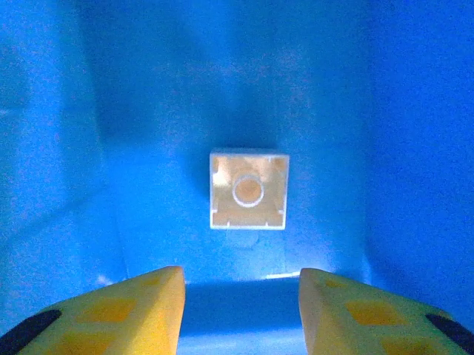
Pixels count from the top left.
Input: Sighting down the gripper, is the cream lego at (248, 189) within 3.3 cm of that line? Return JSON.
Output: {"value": true}
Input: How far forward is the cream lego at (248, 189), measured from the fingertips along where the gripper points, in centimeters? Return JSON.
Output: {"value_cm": 3.5}
